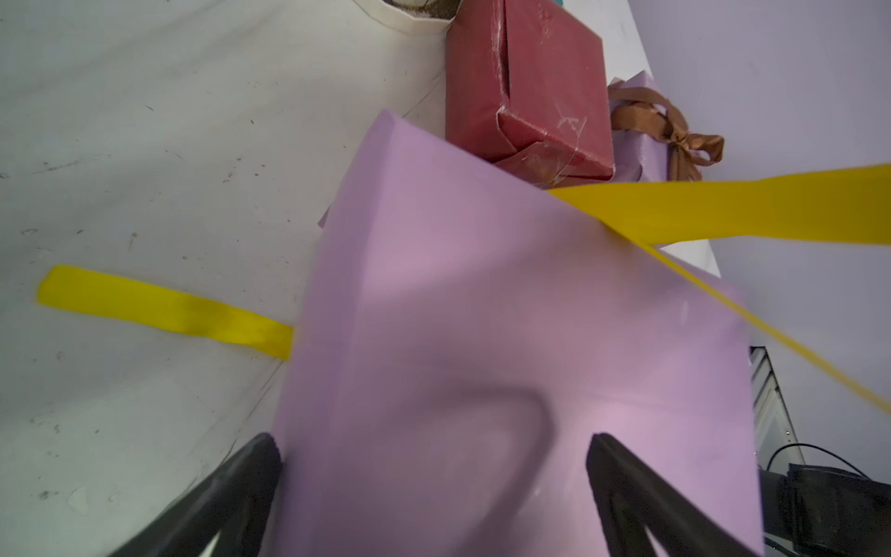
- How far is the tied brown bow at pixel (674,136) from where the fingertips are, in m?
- About 0.383 m from the tied brown bow at pixel (674,136).
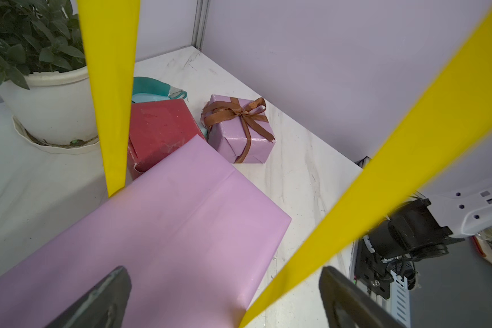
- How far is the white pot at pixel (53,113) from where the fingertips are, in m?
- About 0.350 m from the white pot at pixel (53,113).
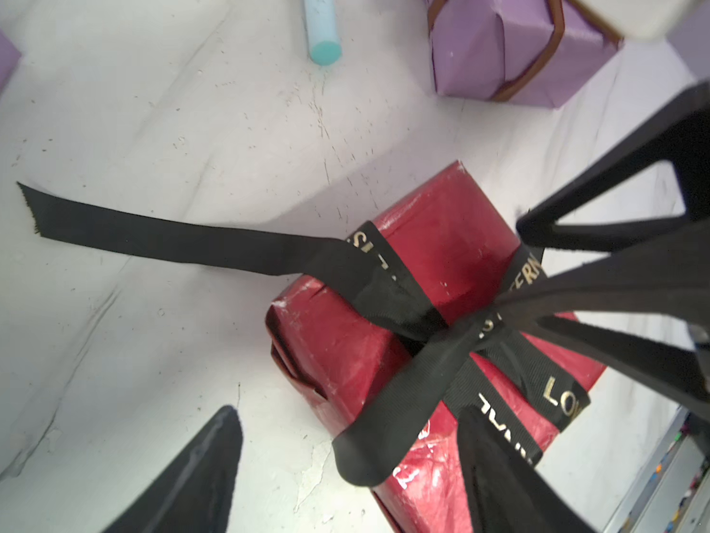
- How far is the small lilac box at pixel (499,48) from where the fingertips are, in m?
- About 0.266 m from the small lilac box at pixel (499,48).
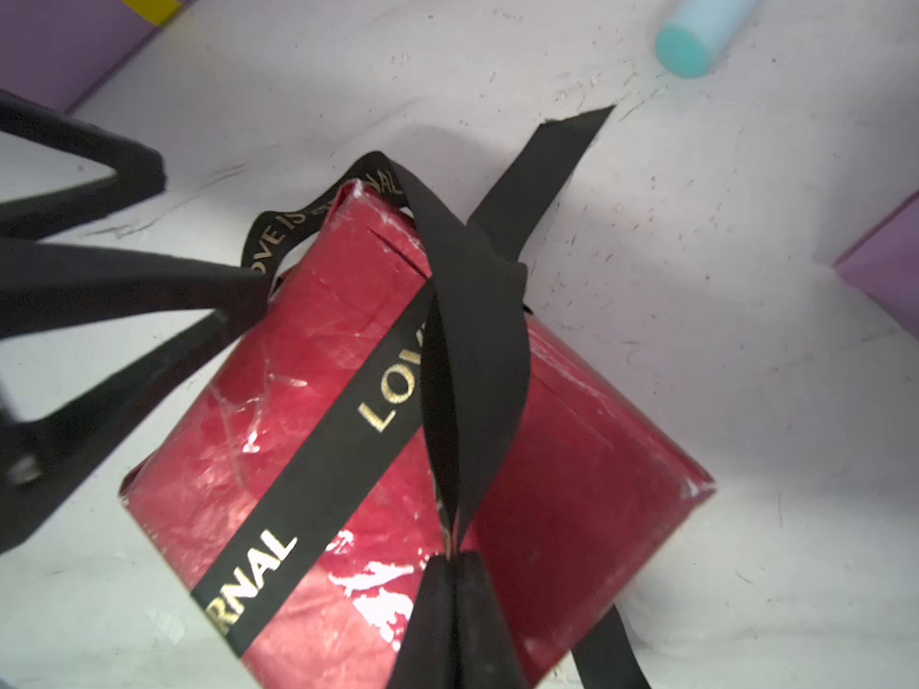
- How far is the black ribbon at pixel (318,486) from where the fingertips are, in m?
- About 0.051 m from the black ribbon at pixel (318,486).
